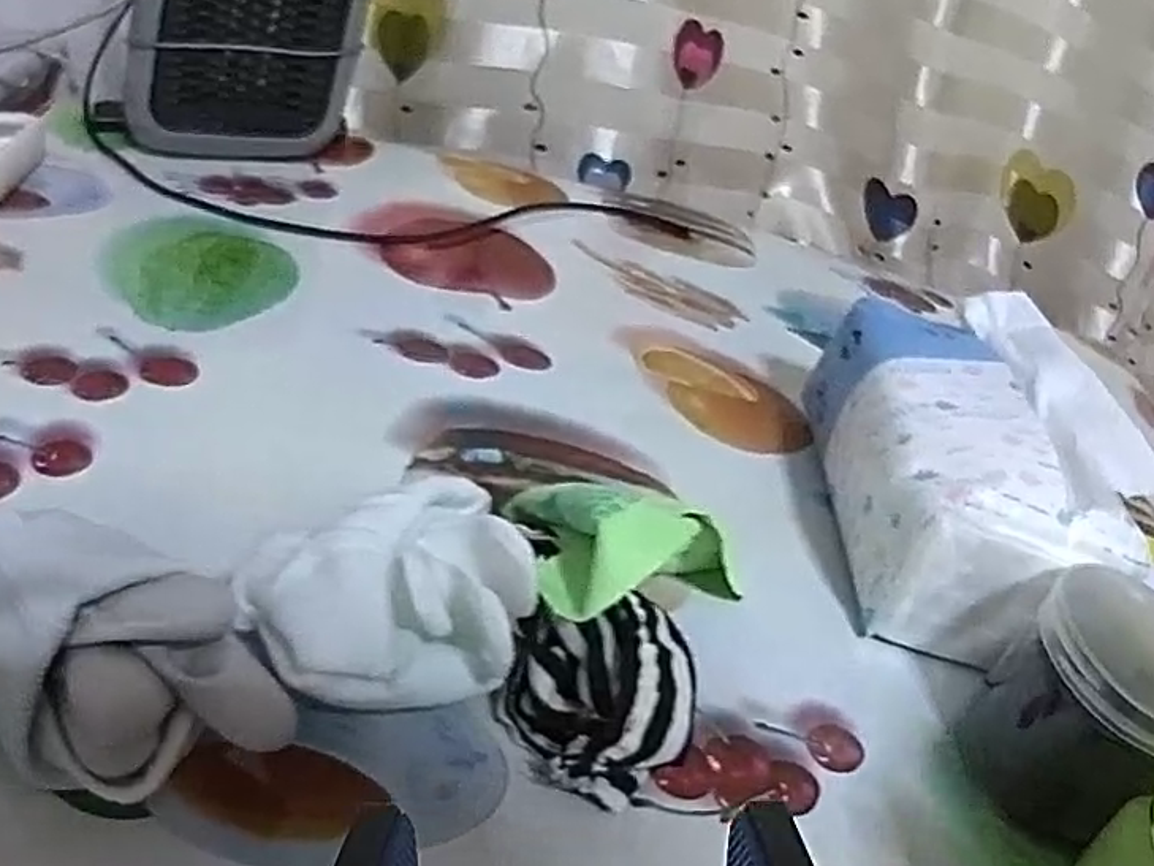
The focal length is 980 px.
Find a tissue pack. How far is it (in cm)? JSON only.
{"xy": [942, 469], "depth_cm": 28.7}
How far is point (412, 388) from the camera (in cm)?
34.0
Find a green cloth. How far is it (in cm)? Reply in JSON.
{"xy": [616, 540], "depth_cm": 21.6}
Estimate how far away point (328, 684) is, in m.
0.21
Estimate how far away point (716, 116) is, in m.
0.63
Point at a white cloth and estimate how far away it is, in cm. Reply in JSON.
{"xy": [396, 605], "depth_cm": 20.7}
